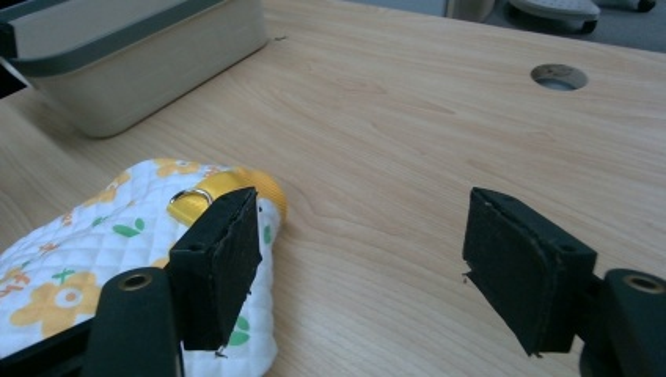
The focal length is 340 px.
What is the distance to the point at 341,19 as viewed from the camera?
47.0cm

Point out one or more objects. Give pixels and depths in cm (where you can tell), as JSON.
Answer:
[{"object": "ring", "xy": [190, 195]}, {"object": "cloth", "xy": [95, 242], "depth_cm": 16.5}]

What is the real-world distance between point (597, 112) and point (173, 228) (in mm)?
338

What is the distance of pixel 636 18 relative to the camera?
142.2 centimetres

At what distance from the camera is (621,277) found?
0.208ft

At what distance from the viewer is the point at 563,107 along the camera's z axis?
296mm

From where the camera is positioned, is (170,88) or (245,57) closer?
(170,88)

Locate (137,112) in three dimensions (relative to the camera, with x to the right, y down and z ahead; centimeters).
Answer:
(-19.6, -7.8, 34.3)

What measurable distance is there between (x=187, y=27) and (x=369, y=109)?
0.202 m

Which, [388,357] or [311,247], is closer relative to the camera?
[388,357]

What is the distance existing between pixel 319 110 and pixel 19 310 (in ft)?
0.845

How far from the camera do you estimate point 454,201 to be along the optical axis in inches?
9.51

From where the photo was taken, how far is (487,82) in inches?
13.12

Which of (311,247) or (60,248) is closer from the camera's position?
(60,248)

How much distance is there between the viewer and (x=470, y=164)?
0.866 ft

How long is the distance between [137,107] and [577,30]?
68.06 inches

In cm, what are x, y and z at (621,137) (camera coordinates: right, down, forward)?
(22.7, -4.1, 26.5)

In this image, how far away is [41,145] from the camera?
1.128ft
